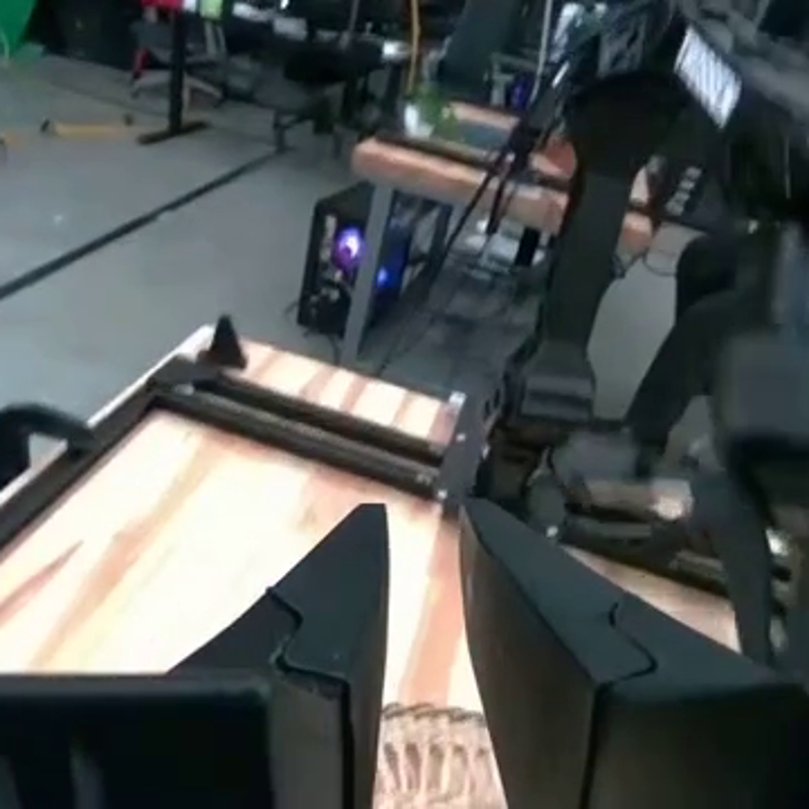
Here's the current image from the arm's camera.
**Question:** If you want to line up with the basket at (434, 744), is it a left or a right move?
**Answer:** right

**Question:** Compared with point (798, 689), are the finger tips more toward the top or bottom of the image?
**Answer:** top

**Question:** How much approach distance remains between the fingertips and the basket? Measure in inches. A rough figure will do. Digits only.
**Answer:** 11

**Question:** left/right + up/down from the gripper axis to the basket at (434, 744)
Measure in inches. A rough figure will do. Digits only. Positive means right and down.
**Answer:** 1, 13

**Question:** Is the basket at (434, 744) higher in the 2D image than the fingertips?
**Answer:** no

